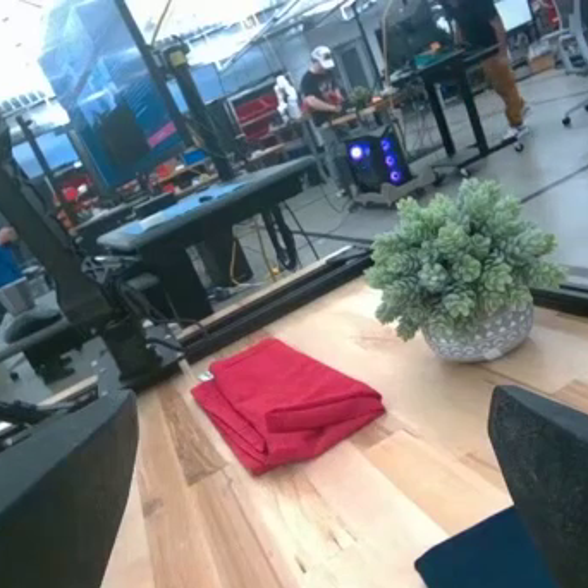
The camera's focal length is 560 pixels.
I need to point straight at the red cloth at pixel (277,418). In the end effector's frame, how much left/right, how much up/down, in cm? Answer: 0.3 cm to the right and 19.1 cm down
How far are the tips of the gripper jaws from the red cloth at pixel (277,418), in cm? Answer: approximately 36.4 cm
